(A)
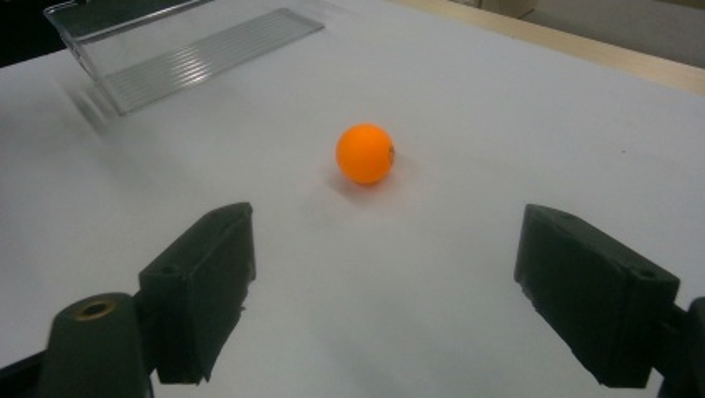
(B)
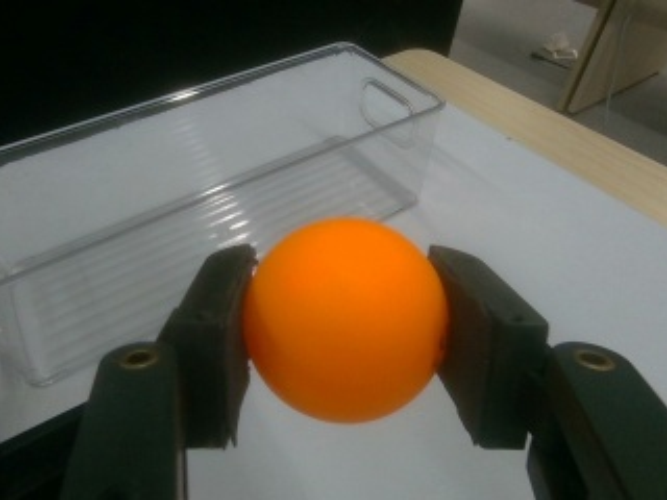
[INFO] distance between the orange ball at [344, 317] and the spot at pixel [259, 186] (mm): 151
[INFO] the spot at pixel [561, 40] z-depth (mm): 2085
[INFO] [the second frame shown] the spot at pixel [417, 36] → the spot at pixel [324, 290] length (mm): 1461
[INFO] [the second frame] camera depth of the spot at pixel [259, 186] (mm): 213
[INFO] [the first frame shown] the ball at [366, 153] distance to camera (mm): 235
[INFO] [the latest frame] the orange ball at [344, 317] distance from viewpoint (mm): 73
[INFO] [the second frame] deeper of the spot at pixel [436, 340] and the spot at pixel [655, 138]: spot at pixel [655, 138]
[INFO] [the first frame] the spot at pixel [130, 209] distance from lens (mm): 256
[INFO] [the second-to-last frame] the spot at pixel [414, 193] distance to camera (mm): 253
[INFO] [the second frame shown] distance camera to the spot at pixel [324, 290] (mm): 74
